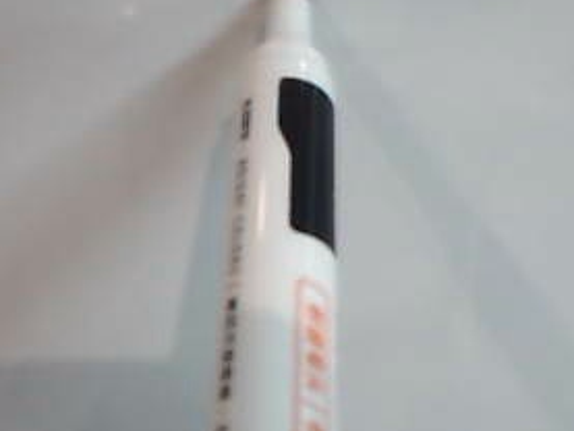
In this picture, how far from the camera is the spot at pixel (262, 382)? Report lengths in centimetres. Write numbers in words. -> Eleven centimetres
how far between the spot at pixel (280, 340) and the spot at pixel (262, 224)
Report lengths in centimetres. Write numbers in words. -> Two centimetres
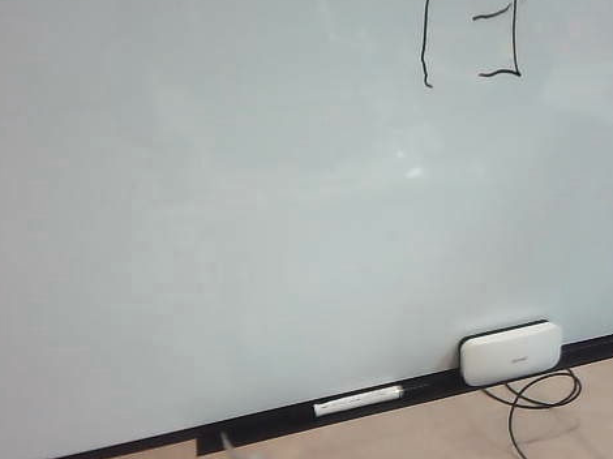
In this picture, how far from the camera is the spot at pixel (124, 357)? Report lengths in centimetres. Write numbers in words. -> Sixty-two centimetres
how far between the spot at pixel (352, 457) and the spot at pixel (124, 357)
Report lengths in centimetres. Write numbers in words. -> One hundred six centimetres
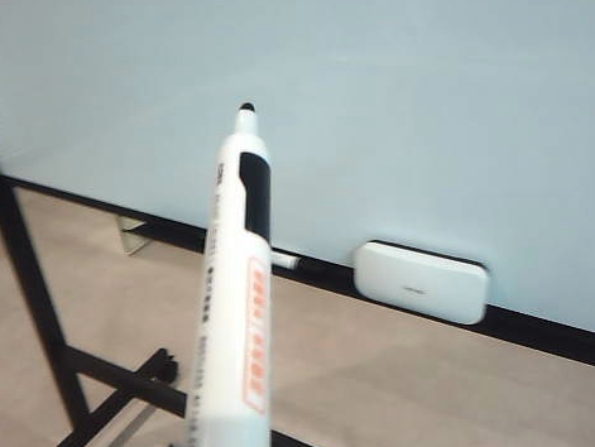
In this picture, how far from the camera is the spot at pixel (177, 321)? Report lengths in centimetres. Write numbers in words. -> One hundred sixty-six centimetres
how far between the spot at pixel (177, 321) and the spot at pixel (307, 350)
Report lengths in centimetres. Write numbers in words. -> Forty-one centimetres
